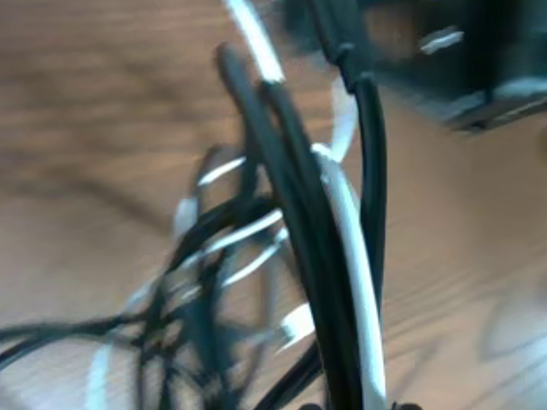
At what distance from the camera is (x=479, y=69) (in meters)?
0.20

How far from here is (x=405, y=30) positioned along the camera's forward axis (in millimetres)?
210

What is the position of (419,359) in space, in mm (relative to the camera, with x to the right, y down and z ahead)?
(111, 117, 417)

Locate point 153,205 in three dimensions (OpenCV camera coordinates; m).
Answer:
(-0.066, 0.000, 0.341)

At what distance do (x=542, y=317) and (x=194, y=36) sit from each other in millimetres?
379

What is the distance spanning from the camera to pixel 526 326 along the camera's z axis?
18.81 inches

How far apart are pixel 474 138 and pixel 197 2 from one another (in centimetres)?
24.7

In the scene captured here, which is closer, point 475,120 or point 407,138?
point 475,120

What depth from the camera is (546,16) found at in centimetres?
17.9

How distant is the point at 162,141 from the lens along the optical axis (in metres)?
0.35

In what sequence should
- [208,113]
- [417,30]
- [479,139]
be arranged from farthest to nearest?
1. [479,139]
2. [208,113]
3. [417,30]

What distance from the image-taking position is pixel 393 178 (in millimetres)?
425

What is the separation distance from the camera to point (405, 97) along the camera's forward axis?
0.21 meters

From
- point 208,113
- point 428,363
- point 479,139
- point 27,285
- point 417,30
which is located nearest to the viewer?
point 417,30

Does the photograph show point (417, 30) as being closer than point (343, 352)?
No

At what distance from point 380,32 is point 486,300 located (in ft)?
1.04

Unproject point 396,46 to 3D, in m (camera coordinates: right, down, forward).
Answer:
(0.046, -0.059, 0.210)

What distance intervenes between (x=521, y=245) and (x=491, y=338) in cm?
9.1

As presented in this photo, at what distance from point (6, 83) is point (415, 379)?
0.32 m

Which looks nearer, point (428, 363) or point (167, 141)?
point (167, 141)

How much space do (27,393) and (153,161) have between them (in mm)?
138

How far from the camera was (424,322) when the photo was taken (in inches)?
16.70

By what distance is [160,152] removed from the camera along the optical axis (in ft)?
1.14
